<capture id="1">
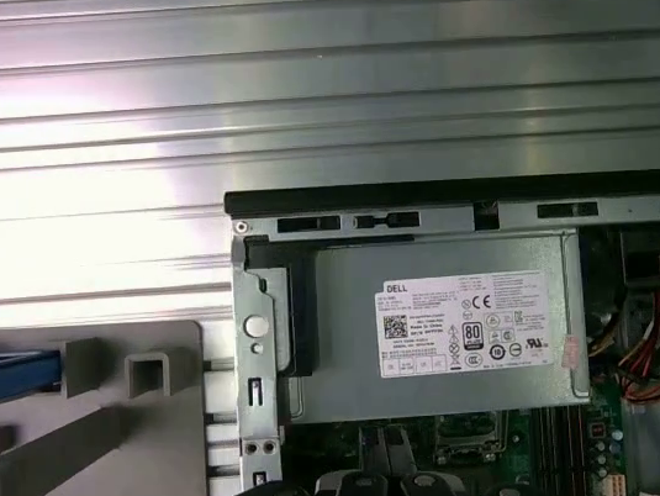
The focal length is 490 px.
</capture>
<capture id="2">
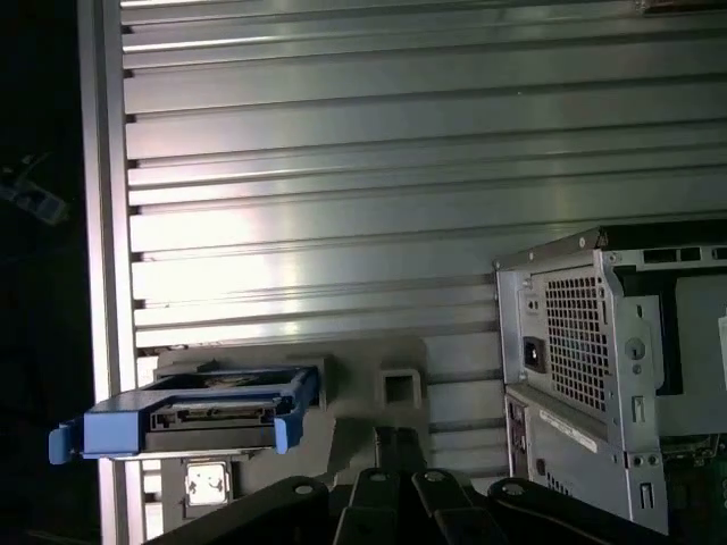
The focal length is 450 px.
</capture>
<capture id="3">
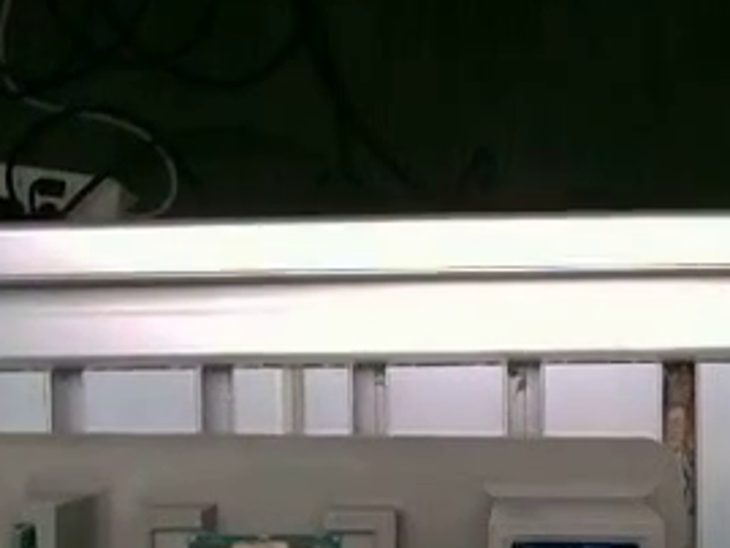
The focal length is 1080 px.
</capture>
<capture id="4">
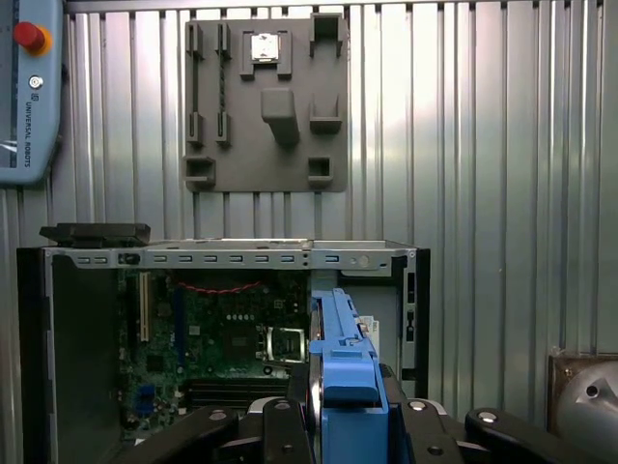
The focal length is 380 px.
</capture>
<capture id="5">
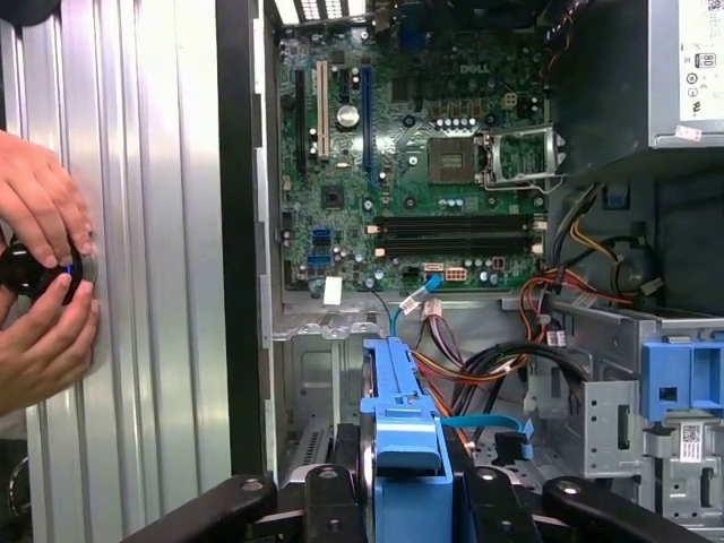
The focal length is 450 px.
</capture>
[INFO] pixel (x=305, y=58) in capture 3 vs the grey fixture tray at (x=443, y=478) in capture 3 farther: pixel (x=305, y=58) in capture 3
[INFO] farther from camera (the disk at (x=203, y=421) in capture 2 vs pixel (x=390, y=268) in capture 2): pixel (x=390, y=268) in capture 2
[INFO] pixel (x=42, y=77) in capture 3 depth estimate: 1.205 meters
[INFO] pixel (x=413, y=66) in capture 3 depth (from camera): 1.137 meters
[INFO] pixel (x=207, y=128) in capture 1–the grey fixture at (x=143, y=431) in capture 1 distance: 0.235 meters
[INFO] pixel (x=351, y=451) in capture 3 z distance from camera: 0.271 meters
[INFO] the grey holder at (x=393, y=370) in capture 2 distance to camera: 0.327 meters
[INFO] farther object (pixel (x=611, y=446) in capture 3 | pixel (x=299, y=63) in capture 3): pixel (x=299, y=63) in capture 3
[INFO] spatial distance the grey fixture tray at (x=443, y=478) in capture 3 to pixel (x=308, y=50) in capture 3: 0.936 meters
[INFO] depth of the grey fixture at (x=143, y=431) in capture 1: 0.363 meters
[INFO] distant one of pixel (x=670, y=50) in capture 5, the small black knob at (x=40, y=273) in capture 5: the small black knob at (x=40, y=273) in capture 5
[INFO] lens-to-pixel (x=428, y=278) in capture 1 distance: 0.215 meters
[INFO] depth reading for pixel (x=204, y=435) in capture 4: 0.096 meters
